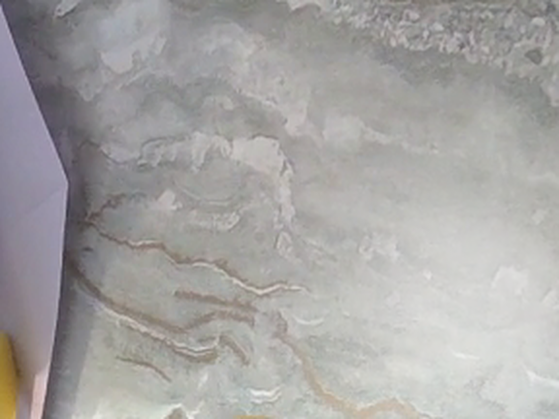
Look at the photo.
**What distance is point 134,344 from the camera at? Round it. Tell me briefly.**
7 in, roughly.

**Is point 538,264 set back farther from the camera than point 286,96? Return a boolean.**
false

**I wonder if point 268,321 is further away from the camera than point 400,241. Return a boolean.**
true

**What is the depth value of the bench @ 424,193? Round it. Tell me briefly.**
Roughly 5 in from the viewpoint.

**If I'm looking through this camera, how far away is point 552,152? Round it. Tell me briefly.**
Estimated at 5 in.

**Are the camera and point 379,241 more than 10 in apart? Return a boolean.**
false

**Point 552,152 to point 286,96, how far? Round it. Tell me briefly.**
Close to 2 in.

